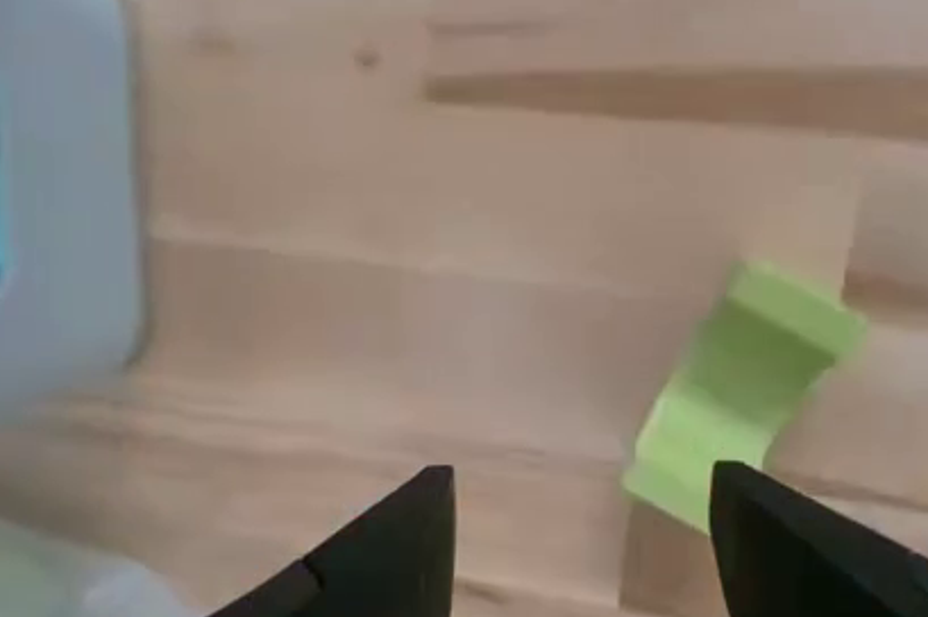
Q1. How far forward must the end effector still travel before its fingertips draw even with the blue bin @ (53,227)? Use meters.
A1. The gripper's remaining advance to be level with the blue bin @ (53,227) is 0.091m.

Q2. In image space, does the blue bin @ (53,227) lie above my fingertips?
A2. Yes.

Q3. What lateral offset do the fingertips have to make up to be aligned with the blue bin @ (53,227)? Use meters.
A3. Lining my fingers up with the blue bin @ (53,227) takes a sideways move of 0.131m to the left.

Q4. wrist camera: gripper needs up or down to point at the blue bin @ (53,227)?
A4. The gripper, to aim squarely at the blue bin @ (53,227), must move in the image up.

